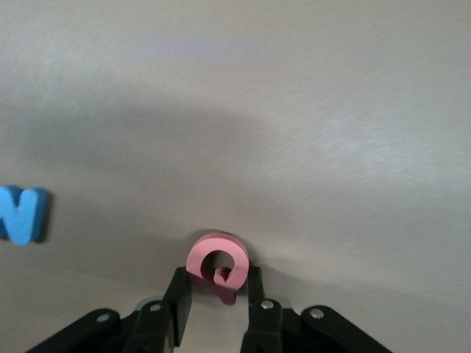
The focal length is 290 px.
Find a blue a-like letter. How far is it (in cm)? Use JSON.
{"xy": [22, 206], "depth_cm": 15.0}
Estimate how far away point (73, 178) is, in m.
0.15
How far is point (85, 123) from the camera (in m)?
0.15
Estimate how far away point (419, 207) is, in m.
0.15
